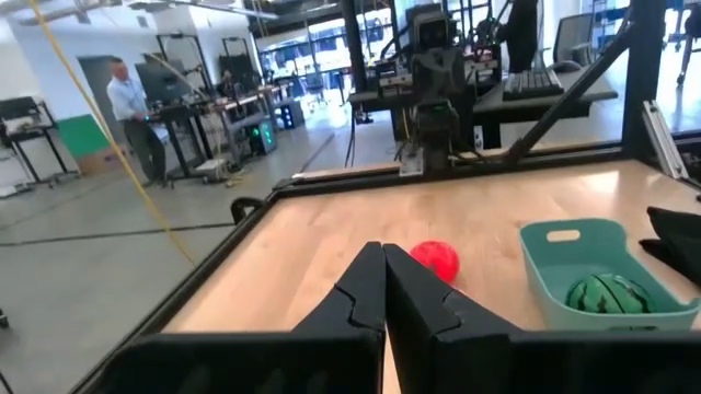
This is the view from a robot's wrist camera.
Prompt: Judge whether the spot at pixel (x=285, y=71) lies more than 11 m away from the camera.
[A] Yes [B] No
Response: B

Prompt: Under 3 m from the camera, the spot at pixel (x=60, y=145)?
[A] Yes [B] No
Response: B

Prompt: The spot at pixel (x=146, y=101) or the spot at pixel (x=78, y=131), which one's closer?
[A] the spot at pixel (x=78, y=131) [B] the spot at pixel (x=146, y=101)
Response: B

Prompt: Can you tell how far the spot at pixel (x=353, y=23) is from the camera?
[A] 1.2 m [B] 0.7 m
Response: A

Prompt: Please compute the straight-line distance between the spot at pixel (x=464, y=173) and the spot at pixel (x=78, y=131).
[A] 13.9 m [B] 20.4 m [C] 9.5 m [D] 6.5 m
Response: D

